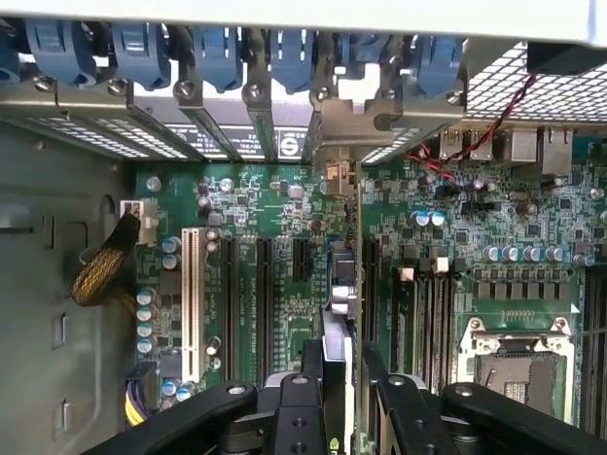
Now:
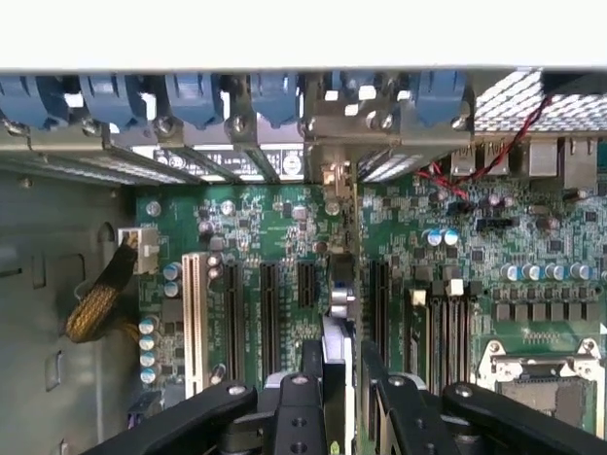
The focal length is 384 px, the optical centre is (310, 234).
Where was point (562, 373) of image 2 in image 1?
[536, 349]
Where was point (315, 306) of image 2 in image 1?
[309, 281]
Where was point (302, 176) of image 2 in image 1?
[299, 157]
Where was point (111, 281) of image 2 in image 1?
[118, 245]
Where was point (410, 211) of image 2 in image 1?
[400, 193]
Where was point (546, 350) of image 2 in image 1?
[522, 327]
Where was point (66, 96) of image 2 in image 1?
[95, 58]
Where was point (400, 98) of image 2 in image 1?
[402, 73]
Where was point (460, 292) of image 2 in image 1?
[445, 269]
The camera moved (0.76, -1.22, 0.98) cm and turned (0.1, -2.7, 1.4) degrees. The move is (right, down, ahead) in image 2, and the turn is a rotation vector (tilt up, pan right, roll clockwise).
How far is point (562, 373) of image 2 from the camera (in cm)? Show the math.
Match in image 1: (536, 349)
Lens distortion: small
With the camera's turn undone = (536, 349) rotated by (-0.1, 2.7, -1.4) degrees = (564, 347)
Parallax in y = 347 - 373 = -26 px
Pixels from centre = 347 - 234 = 113 px
Depth = (focal length · move down - pixels from centre · move ahead) / parallax = (384 · (-1.22) - 113 · 0.98) / (-26) = (-468.48 - 110.74) / (-26) = -579.22 / (-26) = 22.3 cm
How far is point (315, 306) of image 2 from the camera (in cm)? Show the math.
Match in image 1: (309, 281)
Lens distortion: small
With the camera's turn undone = (309, 281) rotated by (-0.1, 2.7, -1.4) degrees = (328, 282)
Parallax in y = 282 - 306 = -24 px
Pixels from centre = 282 - 234 = 48 px
Depth = (focal length · move down - pixels from centre · move ahead) / parallax = (384 · (-1.22) - 48 · 0.98) / (-24) = (-468.48 - 47.04) / (-24) = -515.52 / (-24) = 21.5 cm
